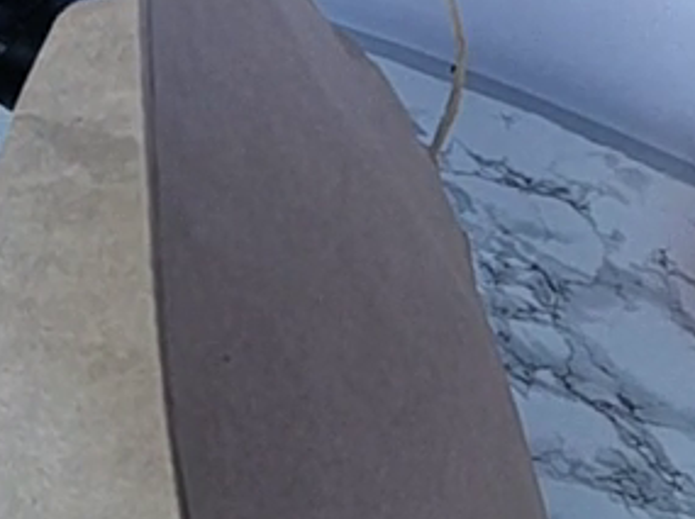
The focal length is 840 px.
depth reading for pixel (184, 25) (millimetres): 116
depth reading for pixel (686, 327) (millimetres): 513
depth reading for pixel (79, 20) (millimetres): 192
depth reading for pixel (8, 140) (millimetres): 174
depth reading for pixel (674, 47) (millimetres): 566
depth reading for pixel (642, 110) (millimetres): 624
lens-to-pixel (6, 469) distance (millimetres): 136
